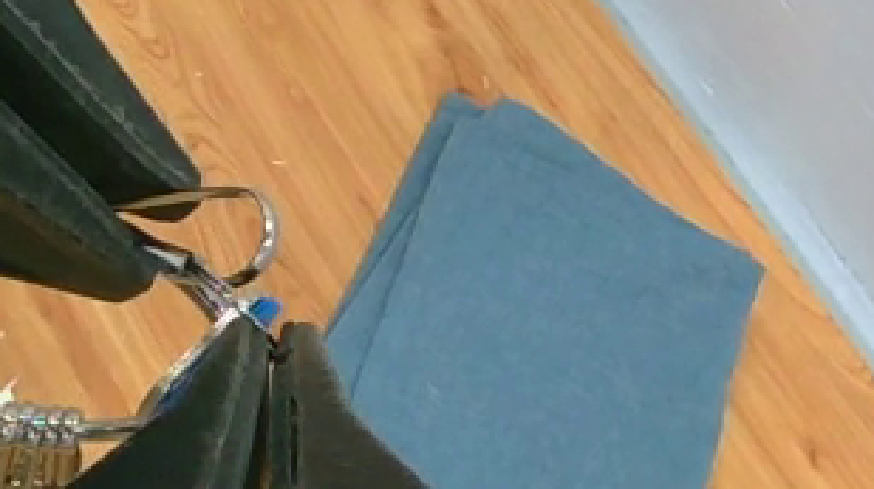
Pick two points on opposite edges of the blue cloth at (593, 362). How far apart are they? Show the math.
Physical span ≈ 20.8 cm
Edges: (368, 254), (720, 423)
Apparent span = √((720 − 368)² + (423 − 254)²) = 390 px
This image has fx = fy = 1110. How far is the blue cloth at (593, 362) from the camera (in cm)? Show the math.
Distance = focal length × physical span / apparent span = 1110 × 20.8 / 390 = 59.2 cm
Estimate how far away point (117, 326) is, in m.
0.503
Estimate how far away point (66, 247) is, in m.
0.138
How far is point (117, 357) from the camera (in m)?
0.495
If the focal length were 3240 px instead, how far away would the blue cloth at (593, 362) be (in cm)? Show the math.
Distance = focal length × physical span / apparent span = 3240 × 20.8 / 390 = 172.8 cm
